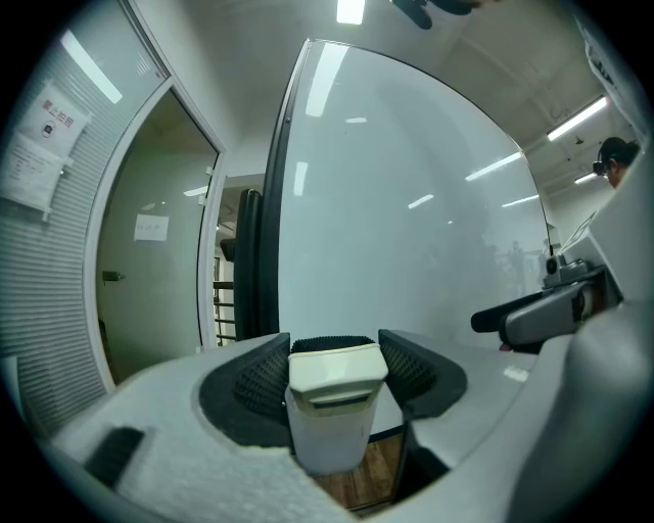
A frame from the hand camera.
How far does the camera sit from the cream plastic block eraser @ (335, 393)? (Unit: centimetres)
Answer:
About 6.0 cm.
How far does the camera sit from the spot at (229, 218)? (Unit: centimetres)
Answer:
About 271.9 cm.
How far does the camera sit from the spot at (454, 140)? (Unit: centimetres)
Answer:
About 21.2 cm.
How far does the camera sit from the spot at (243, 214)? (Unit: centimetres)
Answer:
About 12.7 cm.
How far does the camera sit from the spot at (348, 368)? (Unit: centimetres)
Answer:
About 6.4 cm.
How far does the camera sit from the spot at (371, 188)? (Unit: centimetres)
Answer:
About 16.4 cm.
